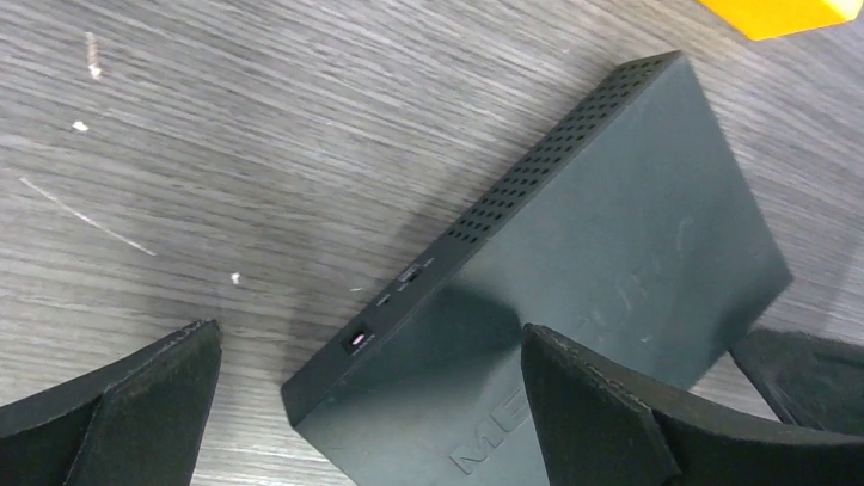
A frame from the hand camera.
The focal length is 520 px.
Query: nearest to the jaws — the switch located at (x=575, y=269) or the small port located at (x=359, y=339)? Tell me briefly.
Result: The small port, it's closer.
